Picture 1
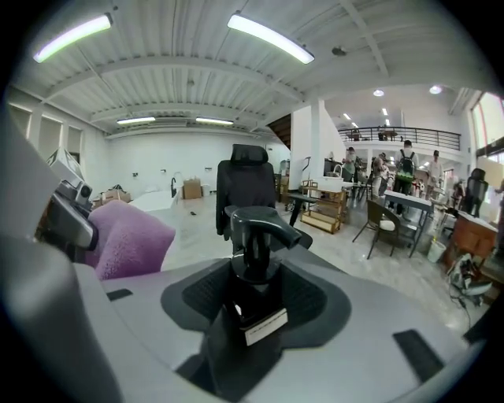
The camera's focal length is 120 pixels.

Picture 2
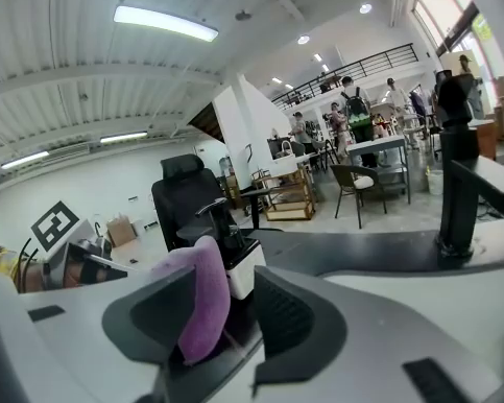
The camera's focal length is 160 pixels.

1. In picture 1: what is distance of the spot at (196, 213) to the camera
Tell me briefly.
Looks like 8.7 ft.
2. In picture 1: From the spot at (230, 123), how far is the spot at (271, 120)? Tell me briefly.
Just about 4.5 ft.
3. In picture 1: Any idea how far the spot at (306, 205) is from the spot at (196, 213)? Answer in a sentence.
It comes to 8.4 ft.
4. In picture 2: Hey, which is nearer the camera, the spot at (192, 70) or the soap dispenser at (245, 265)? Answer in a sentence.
The soap dispenser at (245, 265) is in front.
